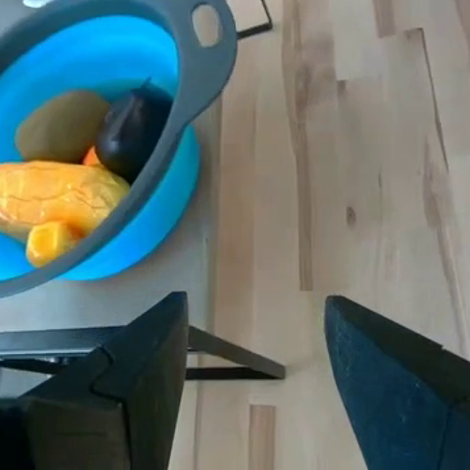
- Would moving the gripper 0.3 m in its pointing direction leave it still before the blue bowl at [102, 42]? Answer yes or no.
- No.
- How far apart sideways are the gripper tips and the blue bowl at [102, 42], and in what direction?
- Left 0.087 m.
- Figure out if the end effector must move up or down in its own image frame to point at the blue bowl at [102, 42].
- Up.
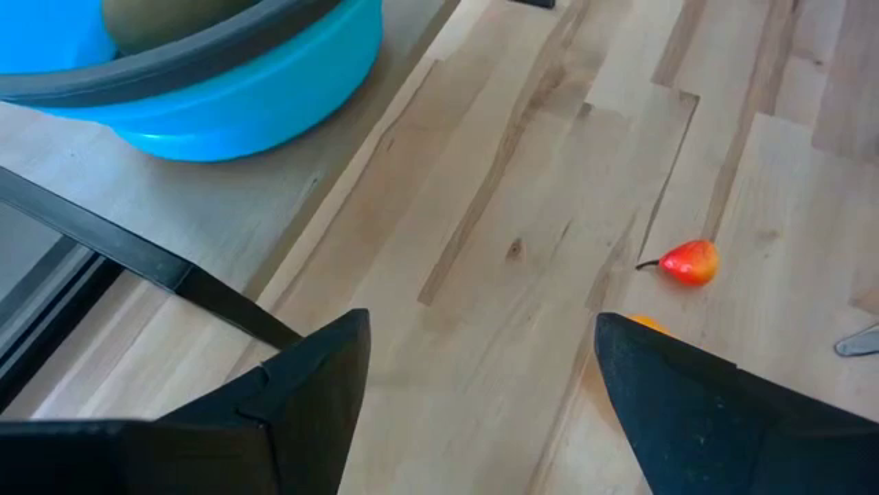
- Would moving the gripper 0.2 m in its pointing direction leave it still before the olive-green oval fruit at [147, 22]? Answer yes or no.
- No.
- How far apart sideways are the gripper tips and the olive-green oval fruit at [147, 22], and in what direction?
- Left 0.136 m.
- Figure out if the end effector must move up or down in its own image frame to point at the olive-green oval fruit at [147, 22].
- Up.
